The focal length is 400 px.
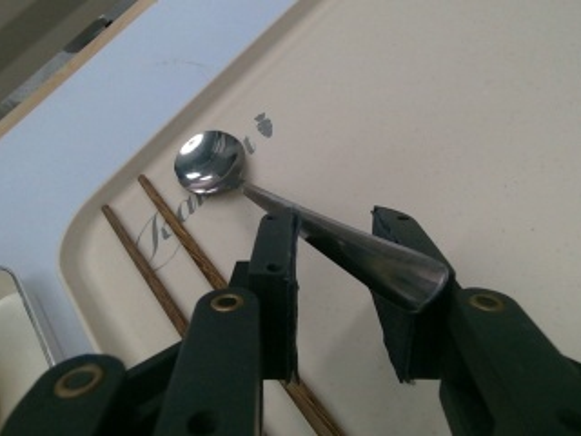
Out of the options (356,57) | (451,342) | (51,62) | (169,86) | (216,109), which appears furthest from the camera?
(51,62)

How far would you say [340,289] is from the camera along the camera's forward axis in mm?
147

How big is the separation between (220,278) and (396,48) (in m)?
0.14

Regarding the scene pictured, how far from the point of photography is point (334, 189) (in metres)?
0.17

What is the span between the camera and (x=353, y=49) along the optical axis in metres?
0.21

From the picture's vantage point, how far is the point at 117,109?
28.1 cm

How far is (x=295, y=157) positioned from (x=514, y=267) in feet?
0.34

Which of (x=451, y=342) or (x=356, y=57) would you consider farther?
(x=356, y=57)

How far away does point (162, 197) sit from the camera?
0.694ft

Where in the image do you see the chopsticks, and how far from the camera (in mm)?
(191, 247), 181 mm

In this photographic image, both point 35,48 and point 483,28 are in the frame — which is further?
point 35,48

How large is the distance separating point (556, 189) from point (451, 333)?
3.69 inches

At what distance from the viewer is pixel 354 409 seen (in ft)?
0.41

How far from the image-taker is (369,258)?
8.3 cm

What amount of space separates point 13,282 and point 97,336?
7.4 cm

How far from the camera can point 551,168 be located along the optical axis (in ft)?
0.46

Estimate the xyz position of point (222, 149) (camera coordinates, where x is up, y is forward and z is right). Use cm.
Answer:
(3.3, 19.0, -3.3)

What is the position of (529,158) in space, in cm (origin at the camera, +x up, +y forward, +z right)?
(2.2, 14.5, 8.9)
